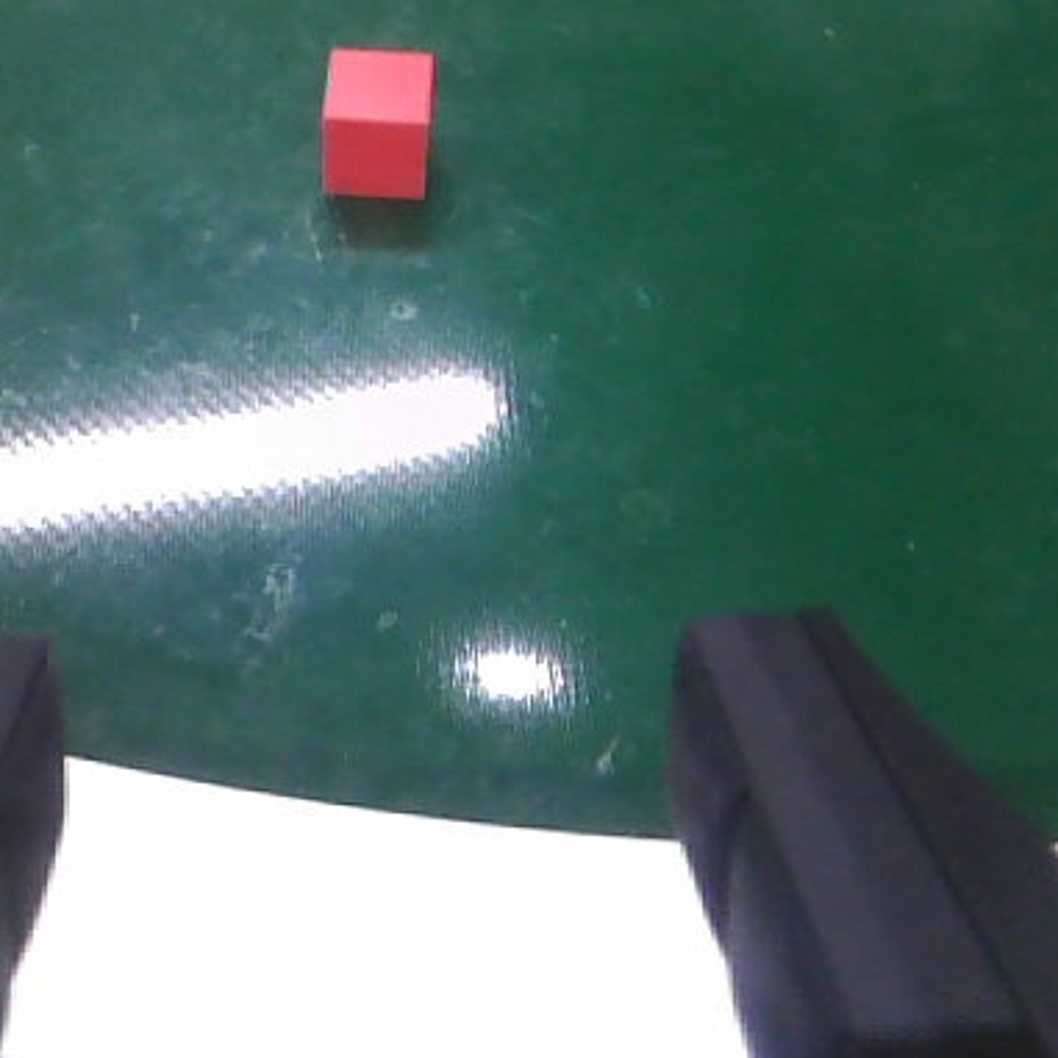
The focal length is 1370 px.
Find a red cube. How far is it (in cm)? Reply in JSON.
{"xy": [379, 123], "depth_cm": 43.8}
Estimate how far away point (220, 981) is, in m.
0.275
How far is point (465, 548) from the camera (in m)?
0.377
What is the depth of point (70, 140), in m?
0.478
